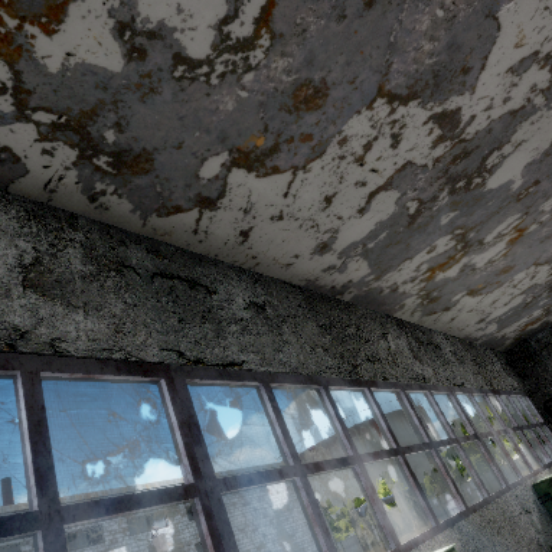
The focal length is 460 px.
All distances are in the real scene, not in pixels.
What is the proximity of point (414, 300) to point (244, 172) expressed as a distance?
6239mm

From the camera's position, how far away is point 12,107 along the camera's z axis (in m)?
4.01

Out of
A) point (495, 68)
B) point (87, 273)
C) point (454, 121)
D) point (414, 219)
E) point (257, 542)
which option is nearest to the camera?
point (87, 273)

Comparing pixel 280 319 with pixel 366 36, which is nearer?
pixel 366 36

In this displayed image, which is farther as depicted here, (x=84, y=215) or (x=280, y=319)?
(x=280, y=319)

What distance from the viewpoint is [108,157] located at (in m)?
4.69

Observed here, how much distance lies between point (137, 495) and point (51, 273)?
212 cm

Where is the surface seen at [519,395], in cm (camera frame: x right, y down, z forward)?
(849, 421, 1539)

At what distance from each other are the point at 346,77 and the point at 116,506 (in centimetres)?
452

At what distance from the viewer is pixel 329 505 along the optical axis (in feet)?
200

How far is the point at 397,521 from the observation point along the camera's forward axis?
50.8m

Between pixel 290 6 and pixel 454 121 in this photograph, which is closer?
pixel 290 6

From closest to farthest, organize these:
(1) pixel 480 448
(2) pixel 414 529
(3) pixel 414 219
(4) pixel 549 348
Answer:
(3) pixel 414 219, (1) pixel 480 448, (4) pixel 549 348, (2) pixel 414 529

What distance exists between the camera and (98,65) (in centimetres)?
401

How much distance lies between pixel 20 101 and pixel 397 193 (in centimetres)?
483

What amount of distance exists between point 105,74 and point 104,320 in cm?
211

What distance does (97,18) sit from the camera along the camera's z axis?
147 inches

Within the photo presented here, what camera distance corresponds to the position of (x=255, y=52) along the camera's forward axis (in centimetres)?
441

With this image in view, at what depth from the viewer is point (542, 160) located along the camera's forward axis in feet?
25.1

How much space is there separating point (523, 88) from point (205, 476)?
606cm

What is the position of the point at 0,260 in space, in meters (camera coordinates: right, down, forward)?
(-2.30, -0.11, 3.99)

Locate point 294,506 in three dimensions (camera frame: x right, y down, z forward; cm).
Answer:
(166, 1997, 3791)

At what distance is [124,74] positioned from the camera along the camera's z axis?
4133mm
